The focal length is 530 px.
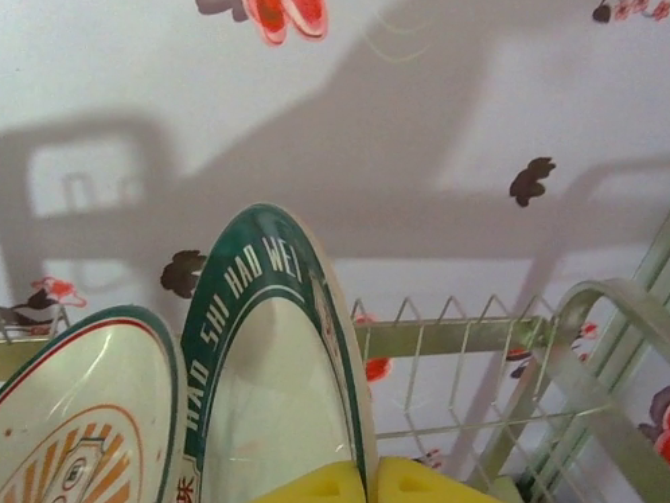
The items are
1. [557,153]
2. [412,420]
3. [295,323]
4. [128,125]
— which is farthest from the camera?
[412,420]

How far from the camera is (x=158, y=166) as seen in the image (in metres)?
0.34

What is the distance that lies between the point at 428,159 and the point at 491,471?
0.862ft

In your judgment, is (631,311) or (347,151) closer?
(631,311)

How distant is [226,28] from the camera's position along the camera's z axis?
0.986 ft

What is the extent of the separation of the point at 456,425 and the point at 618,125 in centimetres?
33.8

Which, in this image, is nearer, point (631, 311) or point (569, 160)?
point (631, 311)

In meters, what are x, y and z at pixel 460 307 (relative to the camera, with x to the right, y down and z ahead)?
(0.112, 0.050, 0.461)

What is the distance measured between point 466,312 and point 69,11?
362 mm

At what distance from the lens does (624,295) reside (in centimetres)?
28.0

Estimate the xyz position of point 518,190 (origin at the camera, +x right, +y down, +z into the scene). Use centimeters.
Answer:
(14.3, -4.8, 40.4)

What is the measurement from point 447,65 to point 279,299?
24.1 cm

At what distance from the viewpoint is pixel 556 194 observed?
1.356 ft

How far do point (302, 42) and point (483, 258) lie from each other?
22.9cm

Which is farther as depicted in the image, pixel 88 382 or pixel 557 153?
pixel 557 153

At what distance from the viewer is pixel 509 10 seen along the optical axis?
32.6 centimetres

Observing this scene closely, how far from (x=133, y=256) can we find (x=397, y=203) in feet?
0.62

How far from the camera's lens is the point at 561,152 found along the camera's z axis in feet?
1.29

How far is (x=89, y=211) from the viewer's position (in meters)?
0.34

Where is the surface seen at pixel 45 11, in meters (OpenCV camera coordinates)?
(-0.147, -0.122, 0.278)

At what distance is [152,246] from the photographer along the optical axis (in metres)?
0.36

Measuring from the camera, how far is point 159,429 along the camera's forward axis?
14.6 cm

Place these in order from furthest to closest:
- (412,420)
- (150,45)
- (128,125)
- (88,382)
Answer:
1. (412,420)
2. (128,125)
3. (150,45)
4. (88,382)
